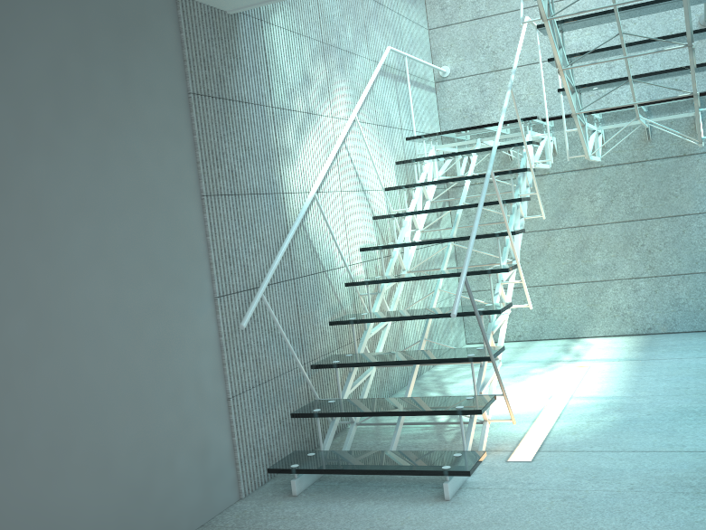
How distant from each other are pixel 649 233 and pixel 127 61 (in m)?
4.00

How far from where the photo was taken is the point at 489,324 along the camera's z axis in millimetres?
3677

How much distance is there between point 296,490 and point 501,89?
3.73m

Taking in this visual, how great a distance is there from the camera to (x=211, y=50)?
3.29 m

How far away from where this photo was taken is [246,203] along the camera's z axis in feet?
11.3

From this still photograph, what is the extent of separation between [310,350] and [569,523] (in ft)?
5.32

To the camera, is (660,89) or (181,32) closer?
(181,32)

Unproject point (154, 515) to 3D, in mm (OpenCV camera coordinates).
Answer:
(-672, 847, 2733)

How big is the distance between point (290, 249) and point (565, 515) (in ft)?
5.70

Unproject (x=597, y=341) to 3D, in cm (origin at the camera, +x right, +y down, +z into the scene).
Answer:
(171, 54, 563)

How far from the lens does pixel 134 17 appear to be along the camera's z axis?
2.87 metres

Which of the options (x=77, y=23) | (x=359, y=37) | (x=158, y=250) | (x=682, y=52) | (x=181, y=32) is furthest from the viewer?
(x=682, y=52)

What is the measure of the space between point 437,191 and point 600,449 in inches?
116

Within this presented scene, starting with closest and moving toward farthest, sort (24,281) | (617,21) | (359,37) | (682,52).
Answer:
1. (24,281)
2. (617,21)
3. (359,37)
4. (682,52)

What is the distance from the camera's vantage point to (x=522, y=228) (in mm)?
4452

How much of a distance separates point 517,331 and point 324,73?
2.69m

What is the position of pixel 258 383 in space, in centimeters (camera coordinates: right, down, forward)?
(-40, 50, 340)

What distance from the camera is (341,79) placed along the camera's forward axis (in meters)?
4.47

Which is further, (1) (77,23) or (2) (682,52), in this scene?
(2) (682,52)

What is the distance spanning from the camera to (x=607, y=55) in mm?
4446

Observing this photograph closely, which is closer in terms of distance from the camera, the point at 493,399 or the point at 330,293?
the point at 493,399

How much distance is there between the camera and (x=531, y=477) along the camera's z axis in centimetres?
304

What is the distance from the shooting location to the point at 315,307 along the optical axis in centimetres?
392
